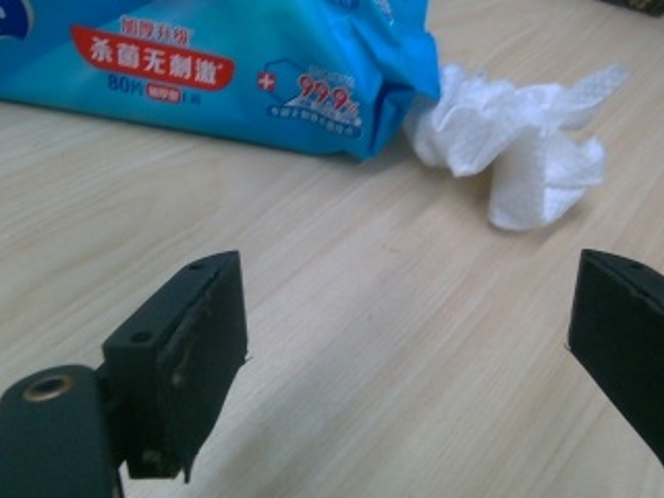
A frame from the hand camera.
What depth does the camera see point (73, 125) at, in cm? Number only.

19.2

please estimate depth for the pack at (181, 63)
I need it in cm. Number only.

17.7

Which object lies further away from the lens, point (534, 366) or point (310, 123)?

point (310, 123)

please estimate depth for the tissue at (528, 146)
I need it in cm. Number only.

16.0

camera to point (349, 54) distance pls
I need it in cm. Number only.

17.4

What's the depth of point (656, 372) in this frame, in cm? Number only.

7.0

Would you say point (13, 424) is behind point (474, 347), depth-wise, from the camera's view? True or false?

False.

